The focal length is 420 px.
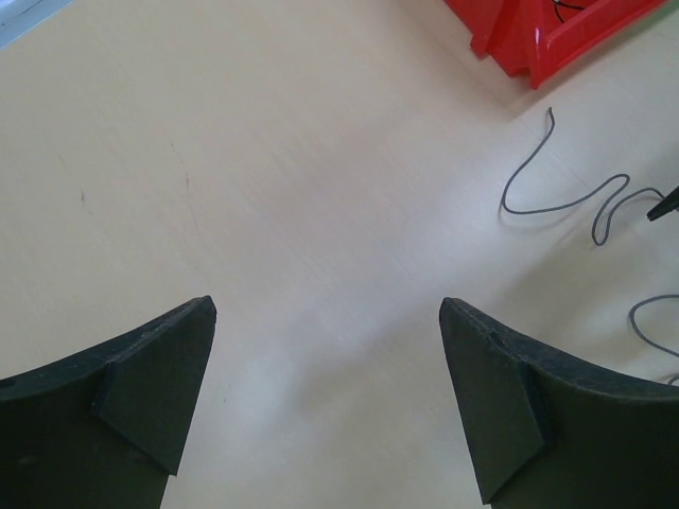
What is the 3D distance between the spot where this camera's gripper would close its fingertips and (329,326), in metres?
0.129

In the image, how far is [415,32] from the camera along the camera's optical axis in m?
0.318

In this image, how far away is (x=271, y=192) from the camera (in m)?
0.298

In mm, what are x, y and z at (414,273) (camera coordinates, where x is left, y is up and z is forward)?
(-48, -8, 280)

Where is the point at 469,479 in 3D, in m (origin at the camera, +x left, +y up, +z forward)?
(-0.078, -0.134, 0.252)

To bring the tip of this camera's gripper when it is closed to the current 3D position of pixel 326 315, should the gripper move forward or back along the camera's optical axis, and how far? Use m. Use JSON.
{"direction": "forward", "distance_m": 0.128}

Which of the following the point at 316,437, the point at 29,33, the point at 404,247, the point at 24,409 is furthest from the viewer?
the point at 29,33

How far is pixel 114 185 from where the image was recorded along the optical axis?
1.004 feet

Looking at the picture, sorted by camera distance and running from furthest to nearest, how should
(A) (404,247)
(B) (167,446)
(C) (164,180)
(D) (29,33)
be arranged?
(D) (29,33), (C) (164,180), (A) (404,247), (B) (167,446)

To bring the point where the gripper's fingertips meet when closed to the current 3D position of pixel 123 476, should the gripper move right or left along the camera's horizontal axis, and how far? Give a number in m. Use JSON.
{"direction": "left", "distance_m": 0.042}

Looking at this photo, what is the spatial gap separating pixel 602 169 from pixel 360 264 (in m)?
0.182

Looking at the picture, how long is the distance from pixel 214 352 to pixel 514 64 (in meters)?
0.288

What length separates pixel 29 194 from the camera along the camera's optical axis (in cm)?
30.9

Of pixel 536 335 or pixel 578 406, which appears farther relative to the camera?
pixel 536 335

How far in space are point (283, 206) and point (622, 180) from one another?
9.32 inches

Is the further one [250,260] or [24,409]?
[250,260]

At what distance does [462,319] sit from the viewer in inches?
5.03

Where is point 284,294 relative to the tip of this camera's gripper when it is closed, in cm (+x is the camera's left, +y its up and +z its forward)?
(3.3, -0.7, 13.2)

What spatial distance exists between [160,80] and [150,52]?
28 millimetres

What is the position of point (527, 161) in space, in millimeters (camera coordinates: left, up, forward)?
(-131, 70, 291)

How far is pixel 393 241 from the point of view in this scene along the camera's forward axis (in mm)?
285

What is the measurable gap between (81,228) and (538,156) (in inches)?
13.14

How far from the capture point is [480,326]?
0.112 metres

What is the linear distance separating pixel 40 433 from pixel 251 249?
227mm

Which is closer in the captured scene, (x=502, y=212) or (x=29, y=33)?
(x=502, y=212)

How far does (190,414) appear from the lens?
0.129 metres

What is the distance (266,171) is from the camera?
30.1cm
